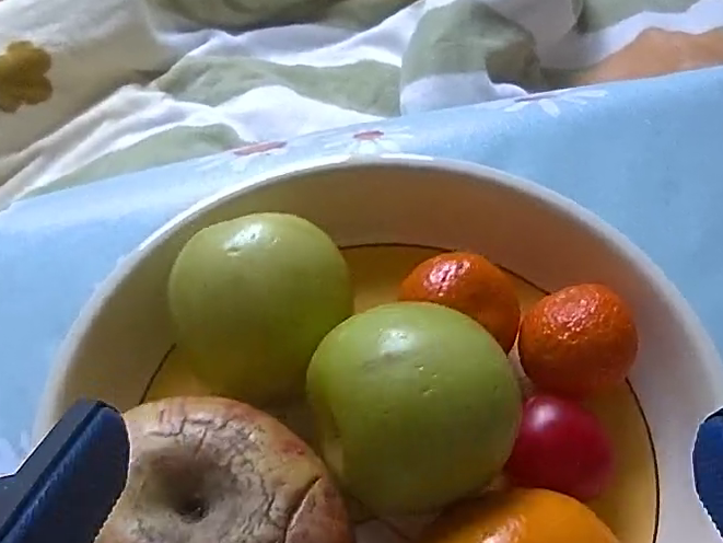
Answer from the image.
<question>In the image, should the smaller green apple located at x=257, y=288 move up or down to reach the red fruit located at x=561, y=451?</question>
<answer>Down.</answer>
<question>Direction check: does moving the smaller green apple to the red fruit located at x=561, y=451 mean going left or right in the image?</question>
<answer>Right.</answer>
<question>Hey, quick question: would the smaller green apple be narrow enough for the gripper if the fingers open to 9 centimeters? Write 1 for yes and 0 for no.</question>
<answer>1</answer>
